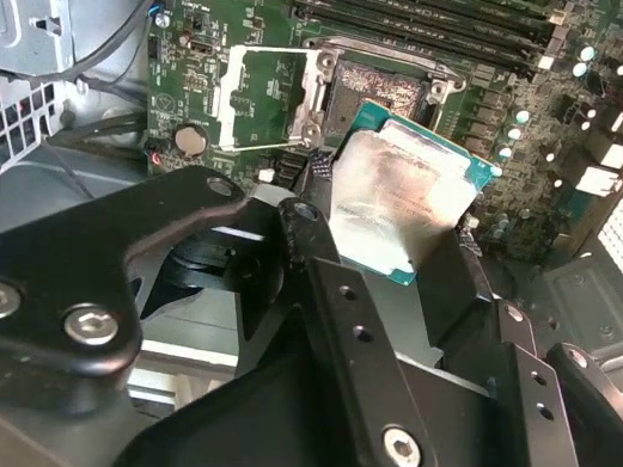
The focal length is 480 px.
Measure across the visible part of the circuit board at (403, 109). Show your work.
Physical span ≈ 29.2 cm
Endpoints: (150, 109), (604, 109)
Span in pixels = 604 − 150 = 454 px
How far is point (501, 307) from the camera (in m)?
0.118
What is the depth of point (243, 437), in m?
0.060
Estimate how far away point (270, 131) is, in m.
0.317
